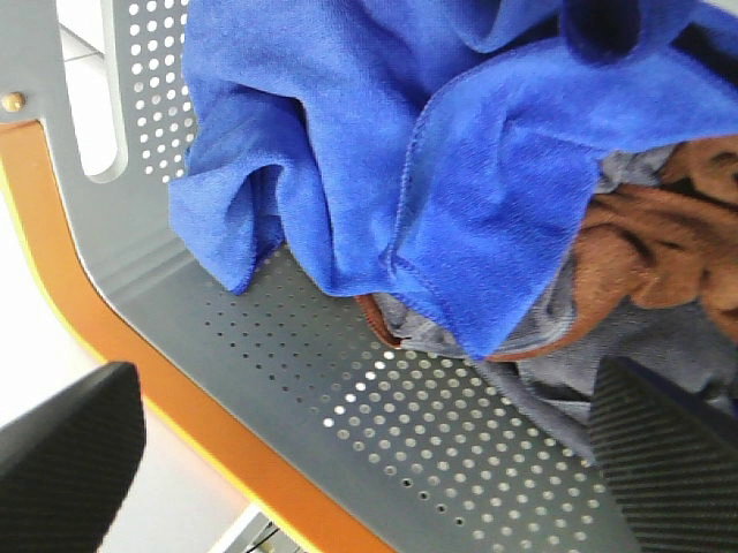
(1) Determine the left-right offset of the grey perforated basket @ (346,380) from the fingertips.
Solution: left: 0.9 centimetres
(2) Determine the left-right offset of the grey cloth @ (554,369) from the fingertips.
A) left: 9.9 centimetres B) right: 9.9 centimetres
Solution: B) right: 9.9 centimetres
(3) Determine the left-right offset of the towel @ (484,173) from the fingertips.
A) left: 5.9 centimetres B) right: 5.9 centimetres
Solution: B) right: 5.9 centimetres
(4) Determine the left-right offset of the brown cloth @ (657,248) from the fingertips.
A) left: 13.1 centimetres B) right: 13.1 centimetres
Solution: B) right: 13.1 centimetres
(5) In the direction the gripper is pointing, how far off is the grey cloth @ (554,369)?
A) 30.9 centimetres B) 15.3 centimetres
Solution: B) 15.3 centimetres
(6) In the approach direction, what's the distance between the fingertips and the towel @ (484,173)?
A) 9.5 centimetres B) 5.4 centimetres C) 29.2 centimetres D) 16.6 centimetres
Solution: D) 16.6 centimetres
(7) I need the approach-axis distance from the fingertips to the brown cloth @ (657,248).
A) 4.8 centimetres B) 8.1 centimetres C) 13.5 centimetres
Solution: C) 13.5 centimetres
